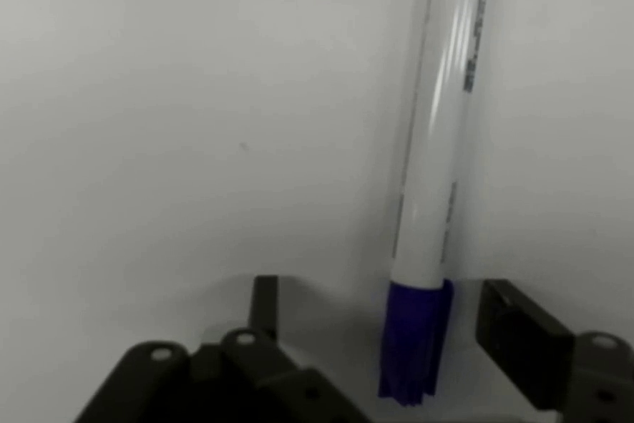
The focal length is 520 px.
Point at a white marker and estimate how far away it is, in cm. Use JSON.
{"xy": [426, 198], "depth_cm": 15.7}
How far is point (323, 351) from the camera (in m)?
0.17
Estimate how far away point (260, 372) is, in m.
0.11
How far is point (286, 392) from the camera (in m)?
0.09
